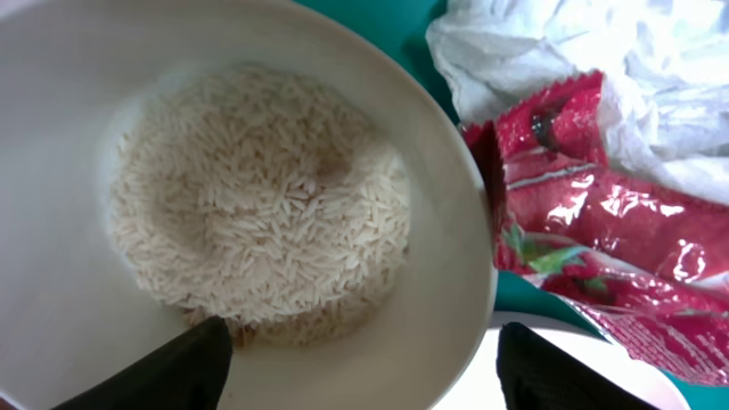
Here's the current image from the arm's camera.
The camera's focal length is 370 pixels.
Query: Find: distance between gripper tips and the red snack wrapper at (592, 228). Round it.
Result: 6 cm
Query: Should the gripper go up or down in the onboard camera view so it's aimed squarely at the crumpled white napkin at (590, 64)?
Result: up
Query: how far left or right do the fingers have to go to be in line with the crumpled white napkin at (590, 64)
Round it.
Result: right: 5 cm
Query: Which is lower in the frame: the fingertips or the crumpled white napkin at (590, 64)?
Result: the fingertips
